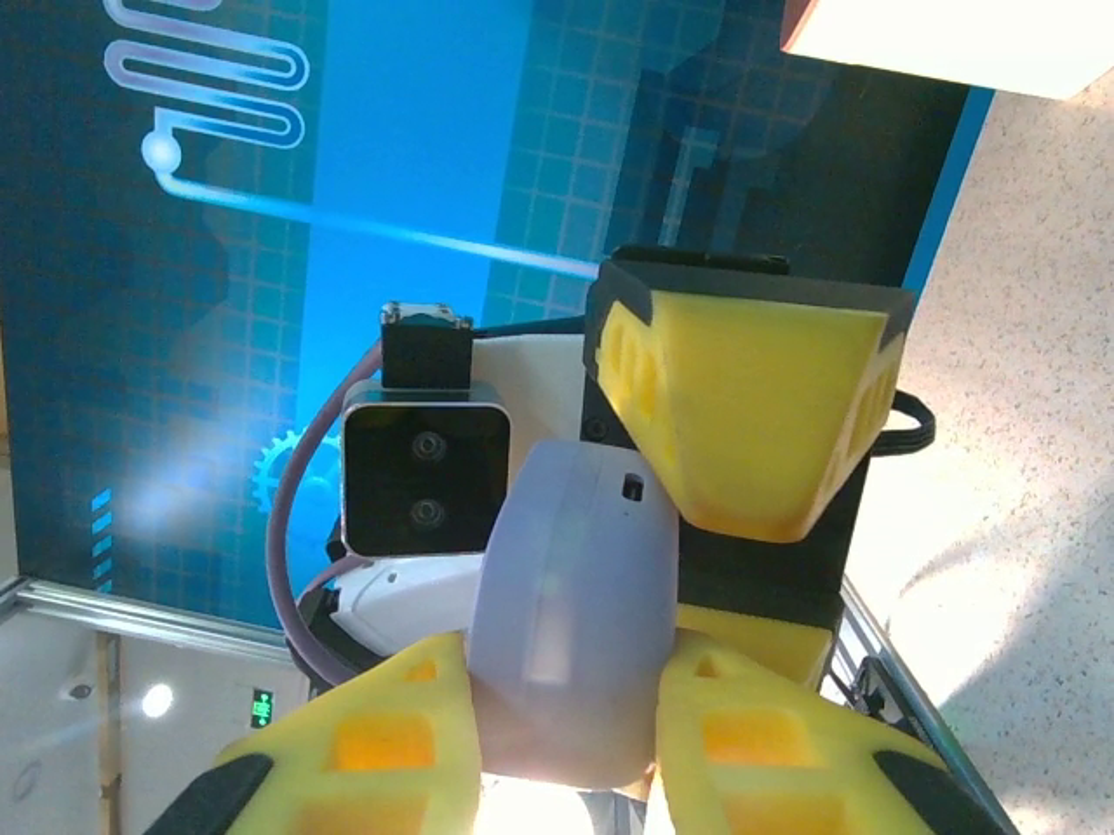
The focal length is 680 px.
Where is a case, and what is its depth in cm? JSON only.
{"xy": [575, 590], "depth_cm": 8.1}
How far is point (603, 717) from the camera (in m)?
0.08
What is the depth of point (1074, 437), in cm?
40.2
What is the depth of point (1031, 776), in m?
0.38
